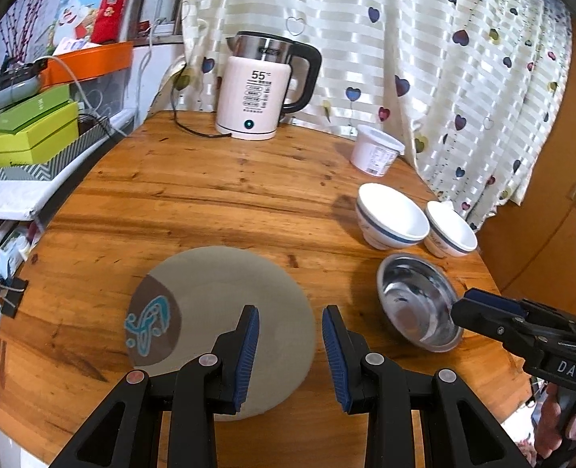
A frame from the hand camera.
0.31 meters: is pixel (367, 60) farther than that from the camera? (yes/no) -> yes
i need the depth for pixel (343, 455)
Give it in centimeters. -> 13.5 centimeters
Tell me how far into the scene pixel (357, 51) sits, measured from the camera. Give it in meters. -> 0.533 meters
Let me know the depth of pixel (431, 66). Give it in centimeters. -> 47.4 centimeters
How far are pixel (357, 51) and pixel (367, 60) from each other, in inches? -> 1.6 inches
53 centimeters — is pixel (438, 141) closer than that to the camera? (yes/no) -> no
